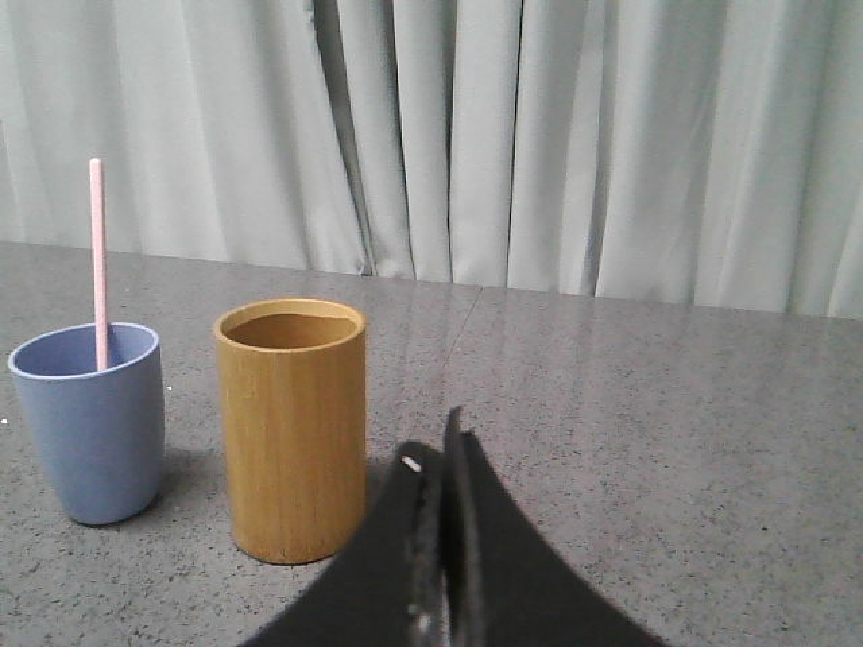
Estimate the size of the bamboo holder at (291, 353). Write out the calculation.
Actual size: about 15.1 cm
Edge pixels: (289, 298), (289, 562)
Size in the image = 562 - 298 = 264 px
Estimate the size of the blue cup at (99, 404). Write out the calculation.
Actual size: about 12.1 cm
Edge pixels: (75, 327), (134, 513)
Size in the image = sqrt((134 - 75)^2 + (513 - 327)^2) = 195 px
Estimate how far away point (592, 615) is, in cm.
6.5
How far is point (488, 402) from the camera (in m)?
0.555
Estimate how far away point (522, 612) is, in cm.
6.6
